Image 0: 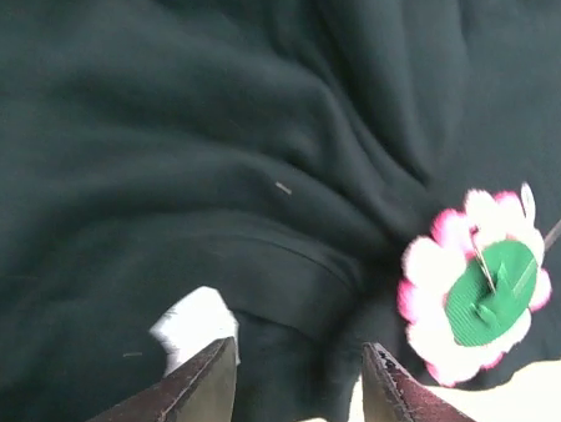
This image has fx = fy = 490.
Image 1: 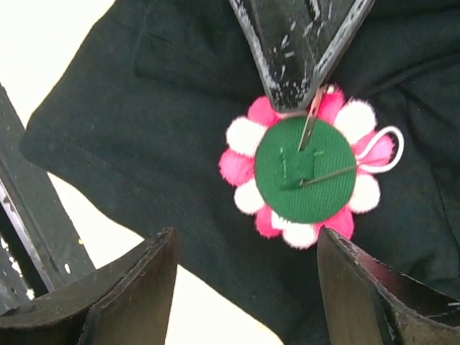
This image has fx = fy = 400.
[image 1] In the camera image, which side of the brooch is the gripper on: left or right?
Left.
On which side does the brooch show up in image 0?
Right.
